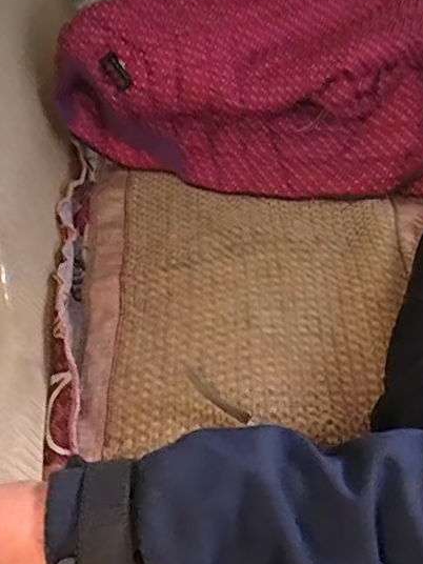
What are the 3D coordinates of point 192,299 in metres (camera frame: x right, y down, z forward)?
(-0.022, 0.020, 0.676)

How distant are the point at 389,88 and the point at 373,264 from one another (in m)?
0.256

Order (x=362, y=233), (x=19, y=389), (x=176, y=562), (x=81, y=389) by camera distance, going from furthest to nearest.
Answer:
(x=362, y=233) > (x=81, y=389) > (x=19, y=389) > (x=176, y=562)

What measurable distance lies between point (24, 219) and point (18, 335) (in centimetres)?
15.1

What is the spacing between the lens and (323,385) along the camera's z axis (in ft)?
1.986

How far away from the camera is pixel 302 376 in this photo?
61.3cm

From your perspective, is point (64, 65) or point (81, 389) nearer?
point (81, 389)

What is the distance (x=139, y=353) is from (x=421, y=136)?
1.467ft

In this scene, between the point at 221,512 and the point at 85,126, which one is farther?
the point at 85,126

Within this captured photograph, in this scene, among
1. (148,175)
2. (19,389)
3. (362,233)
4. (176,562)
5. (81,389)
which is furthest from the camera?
(148,175)

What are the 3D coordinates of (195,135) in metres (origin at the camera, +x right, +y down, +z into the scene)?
(-0.022, -0.200, 0.798)

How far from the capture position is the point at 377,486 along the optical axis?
0.812 ft

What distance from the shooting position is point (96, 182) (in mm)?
819

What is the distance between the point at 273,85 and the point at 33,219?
339 millimetres

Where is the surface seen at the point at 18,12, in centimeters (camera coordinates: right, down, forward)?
(-26.5, -37.2, 81.1)

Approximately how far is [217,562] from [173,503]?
0.096 ft

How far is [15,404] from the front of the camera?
0.556 meters

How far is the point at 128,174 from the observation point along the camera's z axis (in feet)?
2.618

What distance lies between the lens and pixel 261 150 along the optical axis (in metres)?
0.776

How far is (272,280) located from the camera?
689mm

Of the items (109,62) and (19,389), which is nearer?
(19,389)

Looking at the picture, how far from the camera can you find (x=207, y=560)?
9.52 inches

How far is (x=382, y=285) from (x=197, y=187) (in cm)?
27.9
